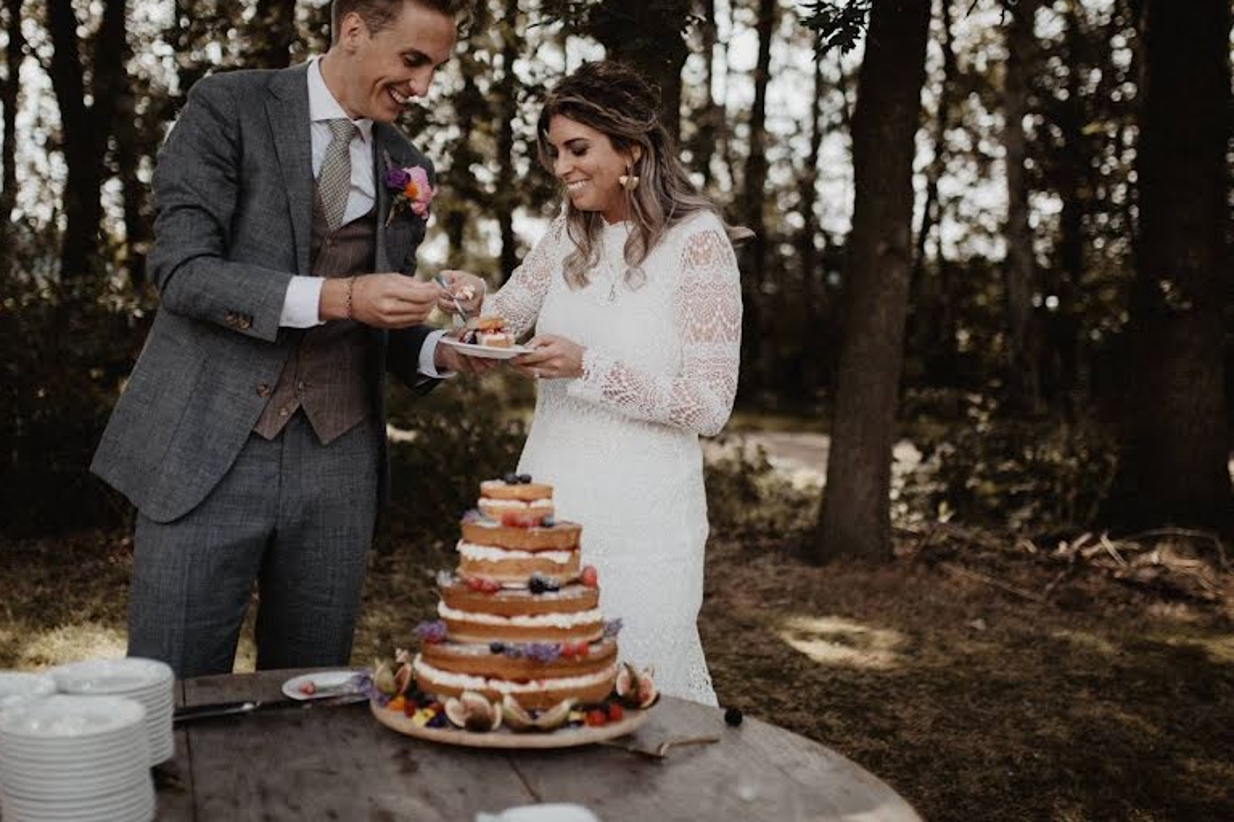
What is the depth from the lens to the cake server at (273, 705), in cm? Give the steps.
Opposite edges: (173, 721), (365, 695)
Real size across the line of sight ≈ 37.4 cm
Size in the image = sqrt((365 - 173)^2 + (721 - 695)^2) = 194 px
Focal length ≈ 1320 px
Distance from the camera = focal length * real size / size in the image = 1320 * 37.4 / 194 = 254.5 cm
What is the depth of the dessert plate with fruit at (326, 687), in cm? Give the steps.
Opposite edges: (280, 690), (361, 680)
Real size across the line of sight ≈ 16.5 cm
Size in the image = sqrt((361 - 280)^2 + (690 - 680)^2) = 82 px
Distance from the camera = focal length * real size / size in the image = 1320 * 16.5 / 82 = 265.6 cm
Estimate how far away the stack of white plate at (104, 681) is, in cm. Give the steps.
Opposite edges: (56, 666), (171, 757)
Real size across the line of sight ≈ 23.6 cm
Size in the image = sqrt((171 - 56)^2 + (757 - 666)^2) = 147 px
Distance from the camera = focal length * real size / size in the image = 1320 * 23.6 / 147 = 211.9 cm
